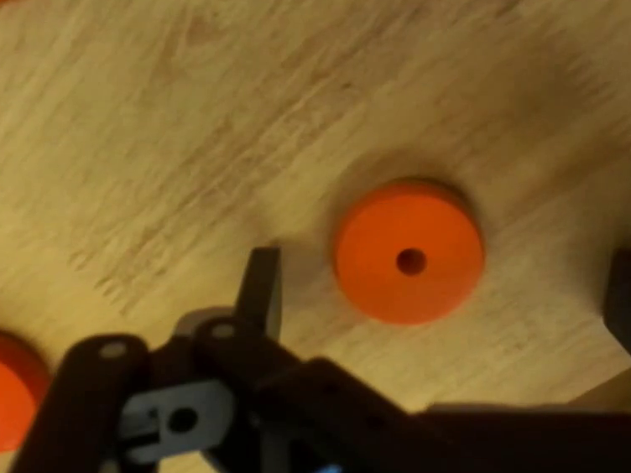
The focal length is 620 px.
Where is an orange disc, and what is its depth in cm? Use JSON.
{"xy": [406, 241], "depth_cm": 14.7}
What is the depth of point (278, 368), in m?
0.100
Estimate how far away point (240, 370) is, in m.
0.103
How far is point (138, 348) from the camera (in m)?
0.107
